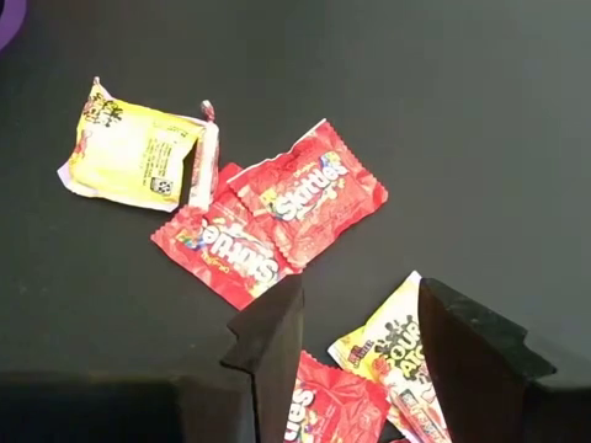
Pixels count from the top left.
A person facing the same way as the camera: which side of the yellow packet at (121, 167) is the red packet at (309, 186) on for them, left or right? right
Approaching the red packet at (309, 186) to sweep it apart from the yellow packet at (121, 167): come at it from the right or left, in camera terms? left
